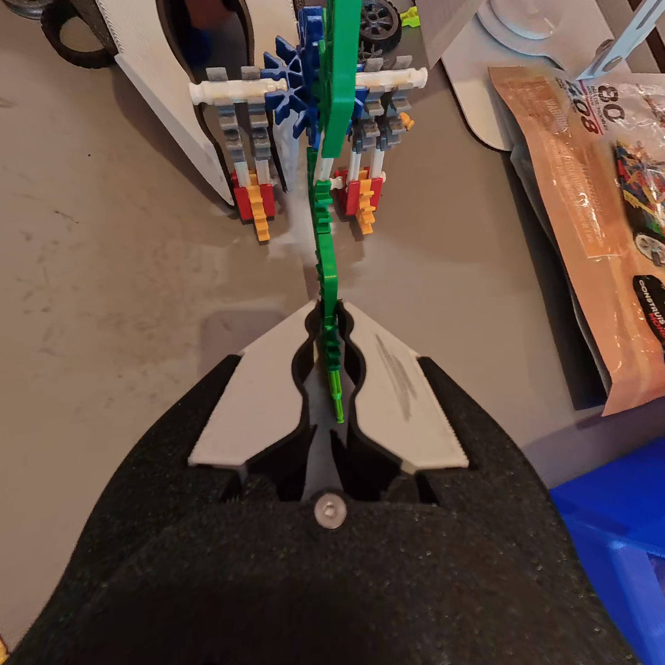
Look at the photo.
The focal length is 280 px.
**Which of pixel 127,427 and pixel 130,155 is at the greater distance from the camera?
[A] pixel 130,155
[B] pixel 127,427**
A

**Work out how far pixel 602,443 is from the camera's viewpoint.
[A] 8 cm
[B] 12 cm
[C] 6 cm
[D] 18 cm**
D

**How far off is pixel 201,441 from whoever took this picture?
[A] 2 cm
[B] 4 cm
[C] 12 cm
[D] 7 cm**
D

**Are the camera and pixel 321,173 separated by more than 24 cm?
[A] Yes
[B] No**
B

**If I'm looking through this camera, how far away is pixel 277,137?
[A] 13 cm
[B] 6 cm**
A

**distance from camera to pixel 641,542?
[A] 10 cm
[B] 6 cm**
A

